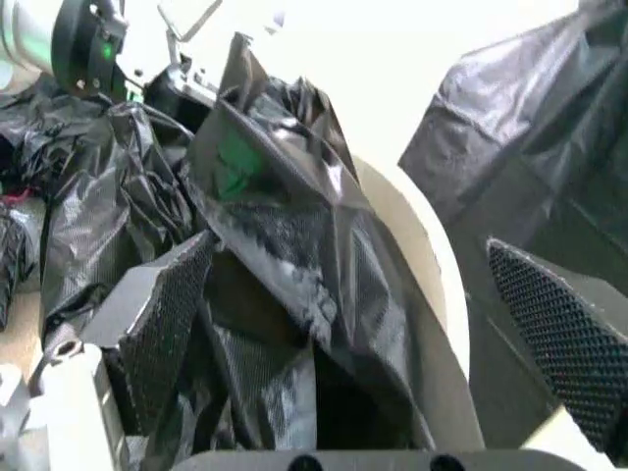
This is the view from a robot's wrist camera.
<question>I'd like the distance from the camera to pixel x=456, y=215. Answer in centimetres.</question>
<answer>33.9 cm.</answer>
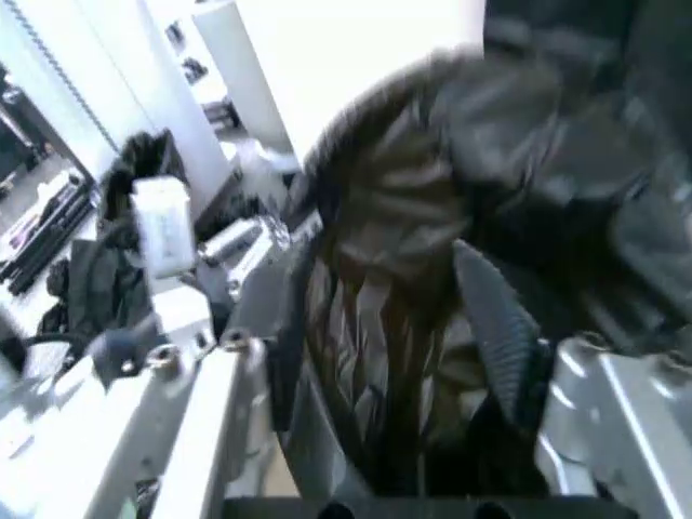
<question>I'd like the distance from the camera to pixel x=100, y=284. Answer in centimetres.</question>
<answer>86.8 cm.</answer>
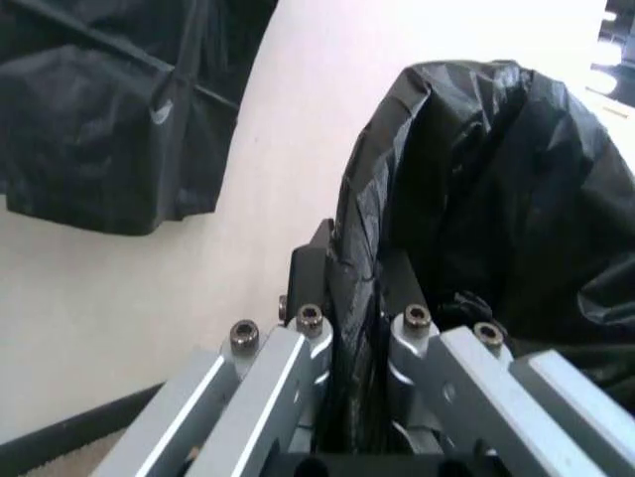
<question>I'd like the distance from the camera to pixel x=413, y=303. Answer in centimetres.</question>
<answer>9.9 cm.</answer>
